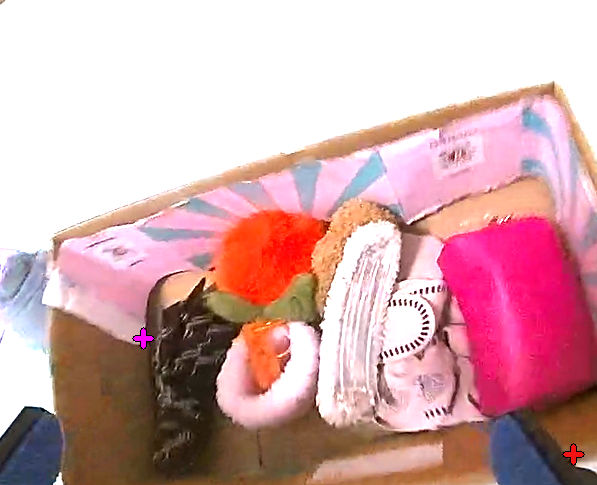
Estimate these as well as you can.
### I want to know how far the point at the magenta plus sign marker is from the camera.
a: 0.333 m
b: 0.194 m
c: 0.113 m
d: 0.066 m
a

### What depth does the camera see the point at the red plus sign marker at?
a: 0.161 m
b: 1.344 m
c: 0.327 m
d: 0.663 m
a

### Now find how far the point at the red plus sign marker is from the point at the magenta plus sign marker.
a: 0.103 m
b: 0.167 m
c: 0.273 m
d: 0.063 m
c

